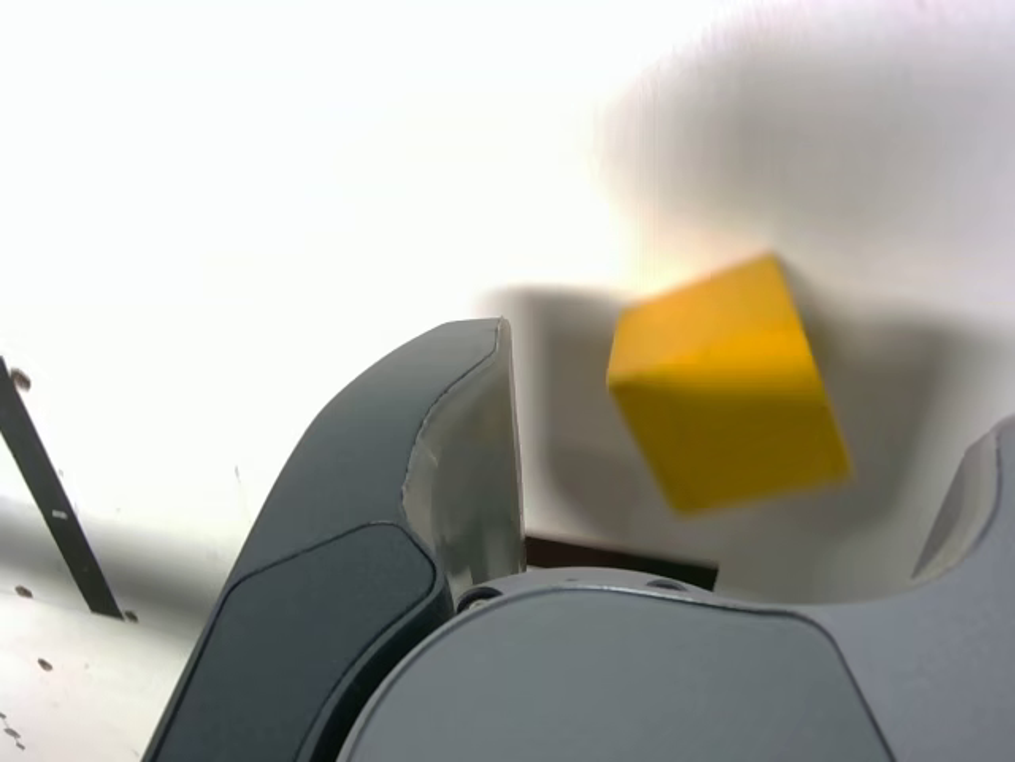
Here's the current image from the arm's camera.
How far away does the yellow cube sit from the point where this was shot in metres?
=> 0.129 m
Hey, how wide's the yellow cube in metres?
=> 0.040 m
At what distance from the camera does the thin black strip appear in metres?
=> 0.270 m
